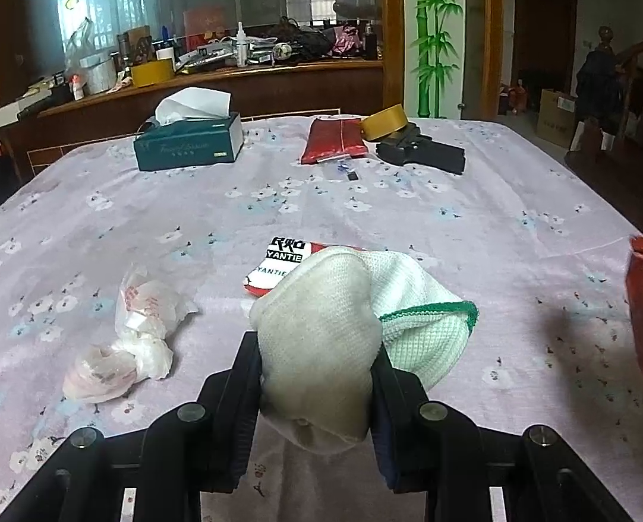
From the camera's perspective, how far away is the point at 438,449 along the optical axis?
68 millimetres

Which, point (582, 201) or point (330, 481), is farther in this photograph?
point (582, 201)

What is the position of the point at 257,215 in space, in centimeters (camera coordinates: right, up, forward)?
(-6.3, 4.4, 35.2)

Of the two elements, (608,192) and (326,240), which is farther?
(608,192)

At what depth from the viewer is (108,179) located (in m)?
0.462

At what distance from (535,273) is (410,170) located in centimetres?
21.5

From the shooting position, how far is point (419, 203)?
36.0cm

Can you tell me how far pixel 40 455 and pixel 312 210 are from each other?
1.021 feet

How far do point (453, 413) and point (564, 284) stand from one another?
235 mm

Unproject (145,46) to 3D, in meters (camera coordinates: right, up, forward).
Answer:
(-0.475, 0.581, 0.782)

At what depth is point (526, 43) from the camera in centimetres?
336.4

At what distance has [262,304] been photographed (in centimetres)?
11.5

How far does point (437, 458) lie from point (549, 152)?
11.061 feet

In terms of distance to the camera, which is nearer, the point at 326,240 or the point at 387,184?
the point at 326,240

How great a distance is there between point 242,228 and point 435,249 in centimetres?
17.4

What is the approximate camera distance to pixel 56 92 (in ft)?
2.475

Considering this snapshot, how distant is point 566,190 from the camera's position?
0.377 m

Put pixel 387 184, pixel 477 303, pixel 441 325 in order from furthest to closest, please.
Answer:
pixel 387 184 > pixel 477 303 > pixel 441 325

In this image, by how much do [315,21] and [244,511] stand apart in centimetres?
97.8

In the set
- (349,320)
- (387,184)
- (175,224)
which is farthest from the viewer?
(387,184)

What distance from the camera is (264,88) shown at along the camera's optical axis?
751mm

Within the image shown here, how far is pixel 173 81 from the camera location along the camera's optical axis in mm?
714

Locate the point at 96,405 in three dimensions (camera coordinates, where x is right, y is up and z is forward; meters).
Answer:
(-0.135, -0.089, 0.178)
